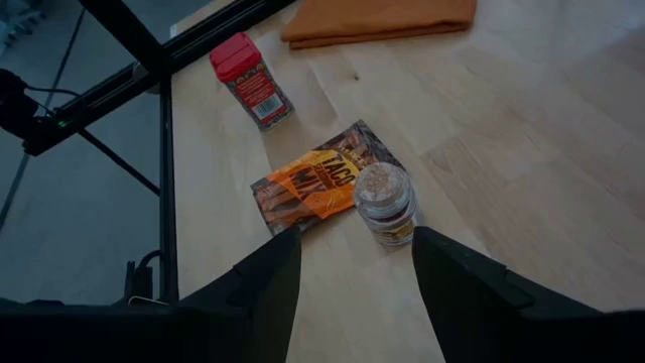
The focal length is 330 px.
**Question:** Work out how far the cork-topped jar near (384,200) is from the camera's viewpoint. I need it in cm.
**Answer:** That's 20.4 centimeters.

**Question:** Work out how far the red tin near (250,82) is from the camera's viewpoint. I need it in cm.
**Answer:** That's 32.3 centimeters.

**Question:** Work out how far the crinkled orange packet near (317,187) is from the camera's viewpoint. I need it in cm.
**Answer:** That's 28.5 centimeters.

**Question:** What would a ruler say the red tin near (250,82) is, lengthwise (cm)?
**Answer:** Roughly 9.6 centimeters.

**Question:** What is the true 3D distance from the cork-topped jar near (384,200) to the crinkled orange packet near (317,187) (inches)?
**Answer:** ~3.6 inches

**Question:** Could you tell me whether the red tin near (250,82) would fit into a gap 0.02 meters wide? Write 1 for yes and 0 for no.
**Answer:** 0

